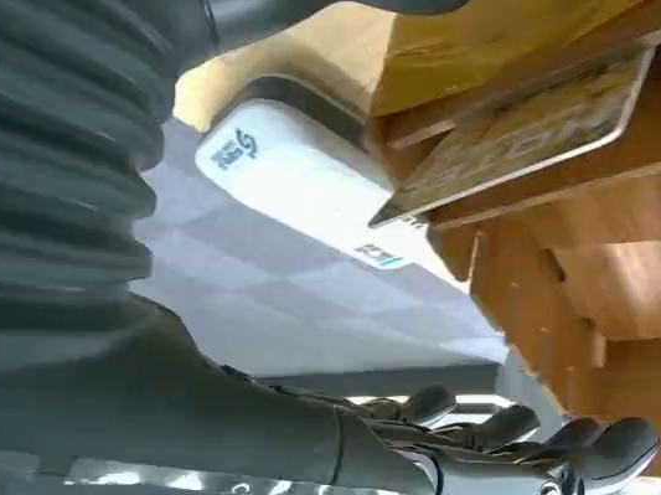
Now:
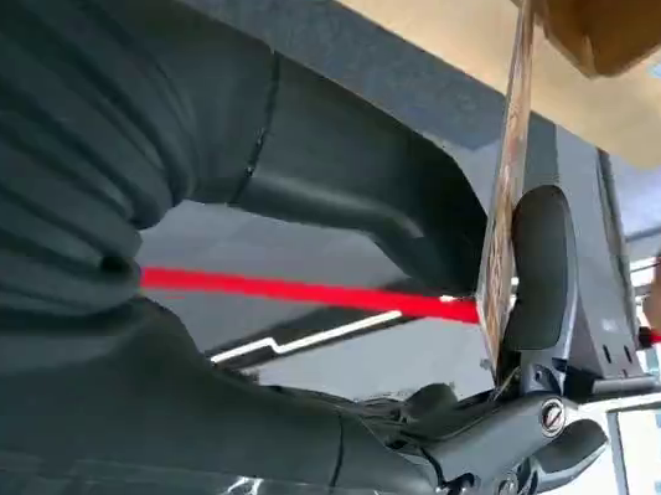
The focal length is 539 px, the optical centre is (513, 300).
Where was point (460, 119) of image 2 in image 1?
hidden
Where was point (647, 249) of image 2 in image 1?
hidden
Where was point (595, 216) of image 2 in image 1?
hidden
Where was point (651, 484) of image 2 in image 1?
out of view
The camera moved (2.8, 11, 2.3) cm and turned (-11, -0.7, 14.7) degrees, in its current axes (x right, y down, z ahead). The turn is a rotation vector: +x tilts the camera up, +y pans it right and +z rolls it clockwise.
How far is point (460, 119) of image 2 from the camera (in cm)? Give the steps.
In image 1: hidden, so can't triangulate
Depth by eye ≈ 199.5 cm
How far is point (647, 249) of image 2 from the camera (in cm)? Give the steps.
In image 1: hidden, so can't triangulate
Depth by eye ≈ 383.9 cm
